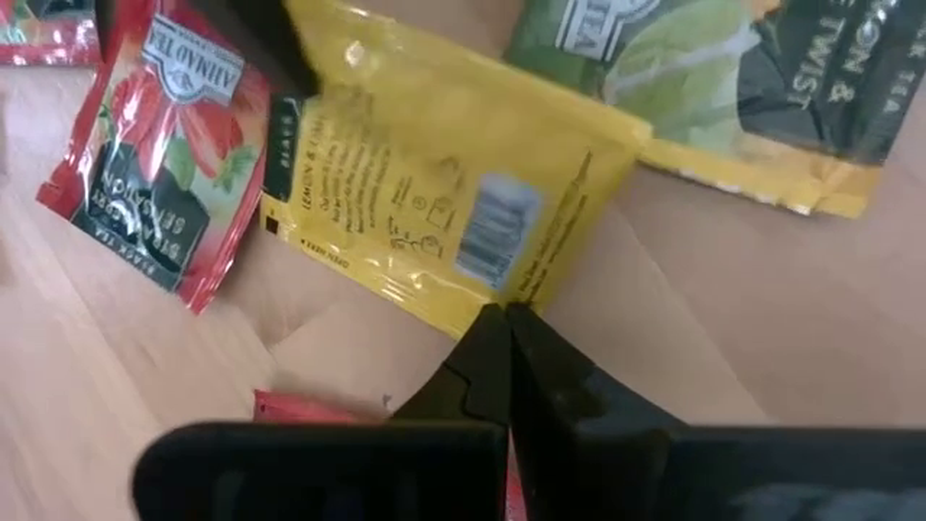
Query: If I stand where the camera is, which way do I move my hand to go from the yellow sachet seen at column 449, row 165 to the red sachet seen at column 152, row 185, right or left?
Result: Left.
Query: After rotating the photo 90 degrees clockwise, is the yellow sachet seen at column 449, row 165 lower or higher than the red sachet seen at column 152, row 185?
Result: Lower.
